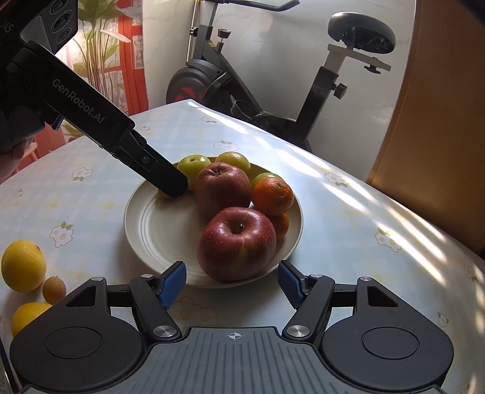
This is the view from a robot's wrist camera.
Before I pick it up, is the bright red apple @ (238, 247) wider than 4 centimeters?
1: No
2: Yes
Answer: 2: Yes
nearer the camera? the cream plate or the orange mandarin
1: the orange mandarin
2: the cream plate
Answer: 1: the orange mandarin
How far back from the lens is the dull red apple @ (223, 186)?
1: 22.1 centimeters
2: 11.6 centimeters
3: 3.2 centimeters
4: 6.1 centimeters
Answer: 1: 22.1 centimeters
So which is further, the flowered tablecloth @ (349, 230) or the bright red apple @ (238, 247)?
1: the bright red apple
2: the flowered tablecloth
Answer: 2: the flowered tablecloth
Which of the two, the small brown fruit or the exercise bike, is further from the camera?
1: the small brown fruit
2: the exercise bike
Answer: 2: the exercise bike
